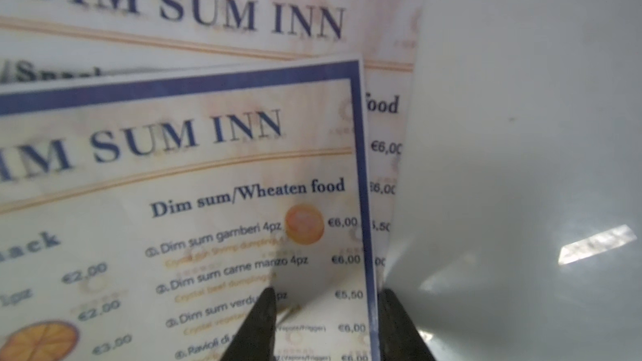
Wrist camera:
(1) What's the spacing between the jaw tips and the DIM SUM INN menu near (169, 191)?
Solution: I'd put it at 64 millimeters.
